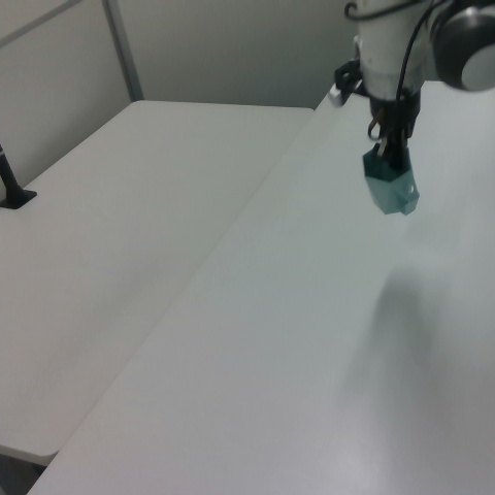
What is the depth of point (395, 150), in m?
0.992
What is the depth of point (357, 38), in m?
0.910
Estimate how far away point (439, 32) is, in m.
0.747
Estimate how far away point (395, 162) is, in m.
1.021
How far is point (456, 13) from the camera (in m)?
0.734
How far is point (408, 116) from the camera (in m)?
0.907
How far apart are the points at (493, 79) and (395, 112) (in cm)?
18.3
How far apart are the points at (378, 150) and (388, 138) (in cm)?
2.1
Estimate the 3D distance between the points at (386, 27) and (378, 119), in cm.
17.4
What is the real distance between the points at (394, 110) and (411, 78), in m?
0.063
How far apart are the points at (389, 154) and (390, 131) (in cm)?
3.7
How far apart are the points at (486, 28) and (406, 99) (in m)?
0.192
